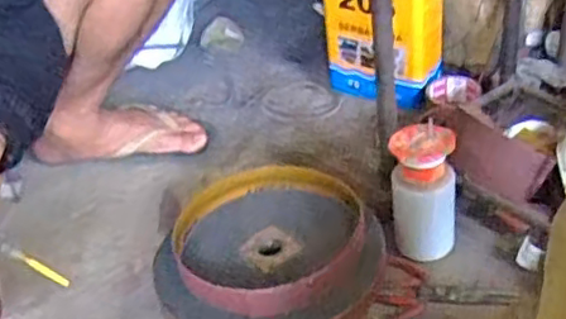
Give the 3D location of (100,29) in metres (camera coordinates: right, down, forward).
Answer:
(-0.205, -0.149, 0.907)

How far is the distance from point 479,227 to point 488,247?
0.036m

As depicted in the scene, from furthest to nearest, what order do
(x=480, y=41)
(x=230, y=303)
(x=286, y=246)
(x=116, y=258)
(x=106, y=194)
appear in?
1. (x=480, y=41)
2. (x=106, y=194)
3. (x=116, y=258)
4. (x=286, y=246)
5. (x=230, y=303)

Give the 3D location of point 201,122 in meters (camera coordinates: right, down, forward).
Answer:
(-0.120, -0.056, 1.161)

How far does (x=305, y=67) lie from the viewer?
1.325 metres

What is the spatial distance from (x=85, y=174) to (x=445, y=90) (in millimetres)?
544

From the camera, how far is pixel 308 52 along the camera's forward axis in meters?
1.356

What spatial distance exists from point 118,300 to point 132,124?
0.305 meters

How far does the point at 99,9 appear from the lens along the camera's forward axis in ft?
2.911

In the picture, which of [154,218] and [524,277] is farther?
[154,218]

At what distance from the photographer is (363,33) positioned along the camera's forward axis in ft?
3.698

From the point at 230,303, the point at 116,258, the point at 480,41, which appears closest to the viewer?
the point at 230,303

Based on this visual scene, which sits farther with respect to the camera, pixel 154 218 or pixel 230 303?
pixel 154 218

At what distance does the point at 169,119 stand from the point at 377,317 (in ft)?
1.734

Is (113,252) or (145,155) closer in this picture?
(113,252)

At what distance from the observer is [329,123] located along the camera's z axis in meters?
1.139

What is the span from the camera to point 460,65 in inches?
49.16

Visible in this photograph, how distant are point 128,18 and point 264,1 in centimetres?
61.8

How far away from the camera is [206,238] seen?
2.529 ft

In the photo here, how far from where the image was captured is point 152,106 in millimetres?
1151

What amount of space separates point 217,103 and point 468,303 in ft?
1.915

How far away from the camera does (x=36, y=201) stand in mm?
1012

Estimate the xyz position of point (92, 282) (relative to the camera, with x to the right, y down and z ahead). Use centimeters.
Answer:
(-22.0, 14.7, 91.9)
